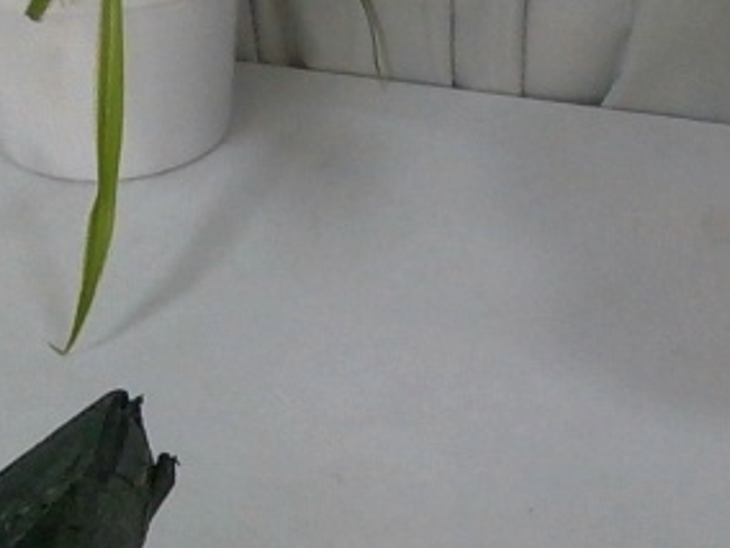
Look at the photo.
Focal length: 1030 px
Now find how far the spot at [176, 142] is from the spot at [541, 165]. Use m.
0.220 metres.
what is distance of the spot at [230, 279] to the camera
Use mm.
540 millimetres.
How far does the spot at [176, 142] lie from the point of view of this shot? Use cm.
61.0 centimetres.
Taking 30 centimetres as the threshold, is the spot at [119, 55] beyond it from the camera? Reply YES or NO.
YES.
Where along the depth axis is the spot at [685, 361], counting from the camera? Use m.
0.481 metres.
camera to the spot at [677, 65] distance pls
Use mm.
650 millimetres.
